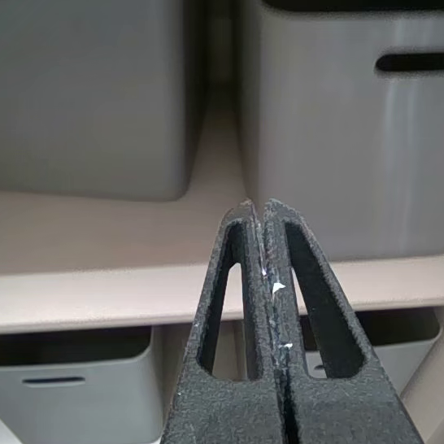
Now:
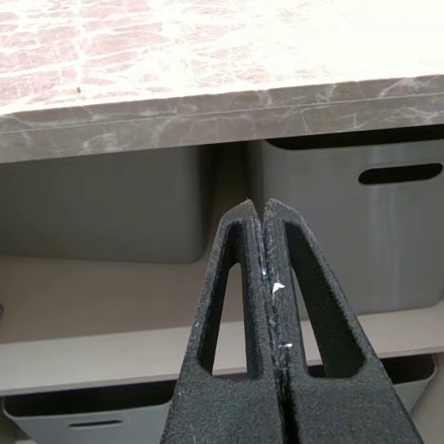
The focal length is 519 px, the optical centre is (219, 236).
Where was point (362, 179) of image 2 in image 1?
[379, 65]
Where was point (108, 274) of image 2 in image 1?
[76, 209]
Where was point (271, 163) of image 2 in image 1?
[269, 33]
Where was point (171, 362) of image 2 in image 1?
[144, 305]
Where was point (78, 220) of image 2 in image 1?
[42, 140]
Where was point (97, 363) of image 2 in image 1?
[56, 302]
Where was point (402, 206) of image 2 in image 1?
[423, 109]
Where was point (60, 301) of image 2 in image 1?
[18, 235]
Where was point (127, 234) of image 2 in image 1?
[98, 160]
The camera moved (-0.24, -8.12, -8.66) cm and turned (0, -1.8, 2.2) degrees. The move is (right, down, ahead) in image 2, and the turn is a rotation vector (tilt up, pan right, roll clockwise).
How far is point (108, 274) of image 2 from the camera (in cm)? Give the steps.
Match in image 1: (76, 209)
Lens distortion: small
Without the rotation = (76, 209) rotated by (0, 1.8, -2.2) degrees = (92, 214)
Disparity in y = 214 - 274 = -60 px
Pixels from centre = 214 - 236 = -22 px
Depth = (focal length * move down - pixels from centre * move ahead) / disparity = (519 * (-8.12) - (-22) * (-8.66)) / (-60) = (-4214.28 - 190.52) / (-60) = -4404.8 / (-60) = 73.4 cm
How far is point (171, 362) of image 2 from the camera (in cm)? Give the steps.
Match in image 1: (144, 305)
Lens distortion: small
Without the rotation = (144, 305) rotated by (0, 1.8, -2.2) degrees = (163, 307)
Disparity in y = 307 - 362 = -55 px
Pixels from centre = 307 - 236 = 71 px
Depth = (focal length * move down - pixels from centre * move ahead) / disparity = (519 * (-8.12) - 71 * (-8.66)) / (-55) = (-4214.28 - (-614.86)) / (-55) = -3599.42 / (-55) = 65.4 cm
